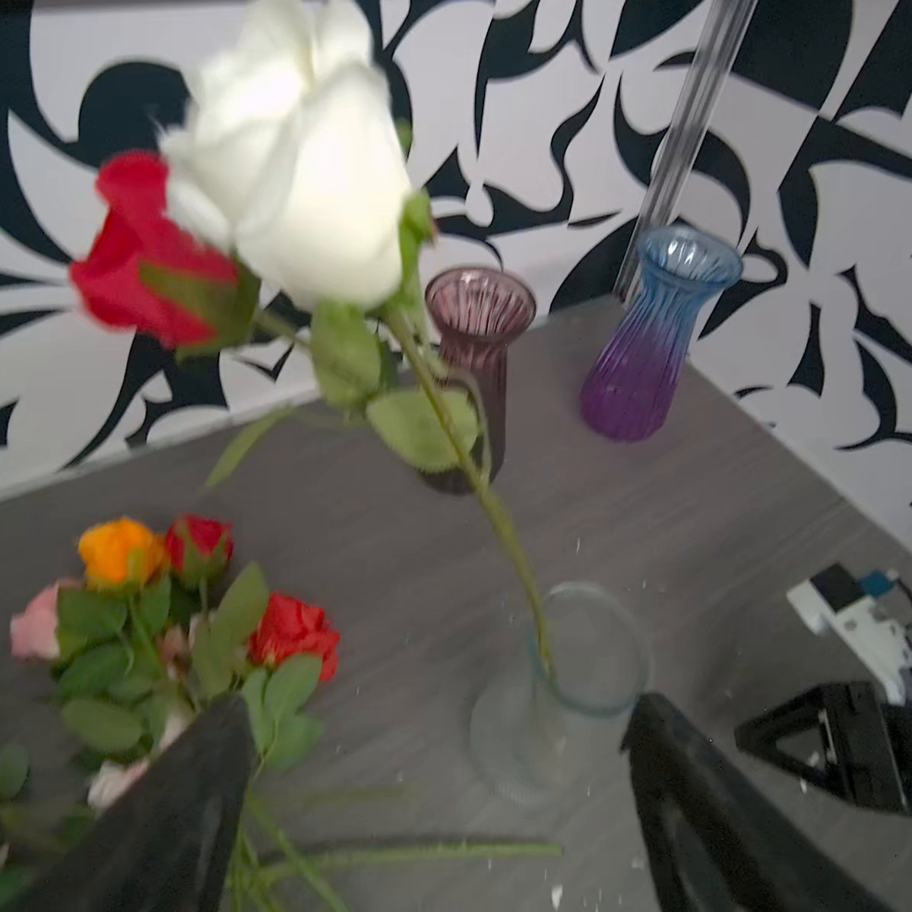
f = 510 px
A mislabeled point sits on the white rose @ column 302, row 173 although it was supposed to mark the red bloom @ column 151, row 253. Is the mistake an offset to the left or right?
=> Right
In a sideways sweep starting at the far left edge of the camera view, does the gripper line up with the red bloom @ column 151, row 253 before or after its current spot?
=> Before
